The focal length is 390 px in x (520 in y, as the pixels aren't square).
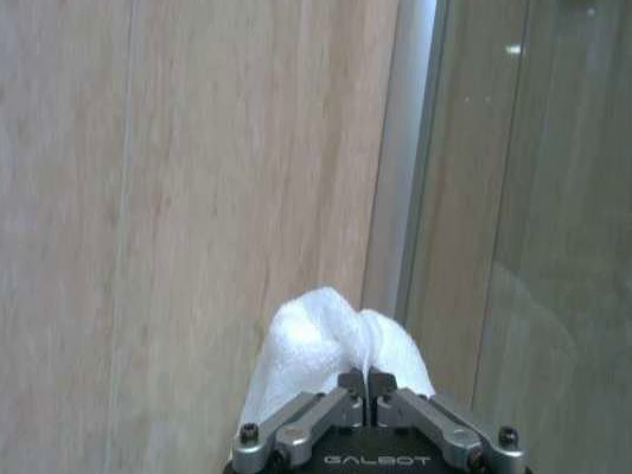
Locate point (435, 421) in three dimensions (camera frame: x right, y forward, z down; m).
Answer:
(0.043, 0.135, 0.050)

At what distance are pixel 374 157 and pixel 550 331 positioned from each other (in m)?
0.183

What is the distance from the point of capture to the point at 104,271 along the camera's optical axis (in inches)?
7.44

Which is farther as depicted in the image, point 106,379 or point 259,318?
point 259,318

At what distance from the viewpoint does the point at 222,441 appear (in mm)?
258

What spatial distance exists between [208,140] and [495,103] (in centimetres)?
24.6

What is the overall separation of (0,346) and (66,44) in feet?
0.313

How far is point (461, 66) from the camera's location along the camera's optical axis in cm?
34.7

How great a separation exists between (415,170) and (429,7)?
0.111 m

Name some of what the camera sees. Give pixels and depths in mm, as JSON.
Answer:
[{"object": "towel", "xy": [338, 344], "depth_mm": 193}]

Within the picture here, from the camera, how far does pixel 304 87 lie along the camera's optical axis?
27.1cm

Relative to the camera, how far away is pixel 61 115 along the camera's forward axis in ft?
0.553

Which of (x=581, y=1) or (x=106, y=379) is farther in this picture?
(x=581, y=1)

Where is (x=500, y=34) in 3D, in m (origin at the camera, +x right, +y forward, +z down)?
(0.160, 0.329, -0.132)

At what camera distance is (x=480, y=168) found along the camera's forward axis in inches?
13.14

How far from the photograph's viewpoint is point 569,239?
293 mm

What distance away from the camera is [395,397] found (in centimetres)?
16.3
